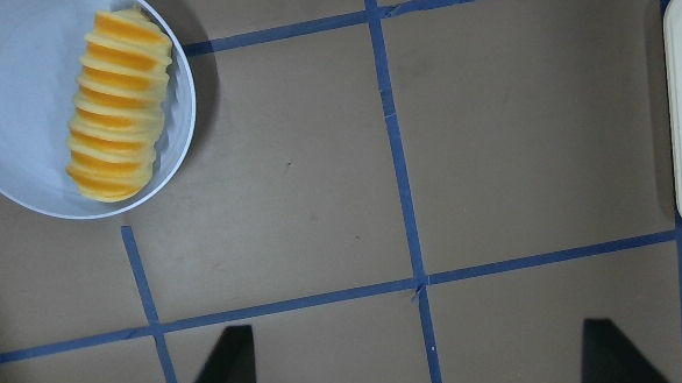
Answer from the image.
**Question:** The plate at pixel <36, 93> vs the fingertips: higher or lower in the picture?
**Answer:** Higher.

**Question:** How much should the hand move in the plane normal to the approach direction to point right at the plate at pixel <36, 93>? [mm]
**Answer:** Left 295 millimeters, then up 64 millimeters.

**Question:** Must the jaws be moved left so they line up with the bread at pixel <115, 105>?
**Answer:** Yes.

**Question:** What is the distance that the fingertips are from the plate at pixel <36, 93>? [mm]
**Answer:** 425 millimeters.

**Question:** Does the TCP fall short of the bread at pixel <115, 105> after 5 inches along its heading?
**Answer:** Yes.

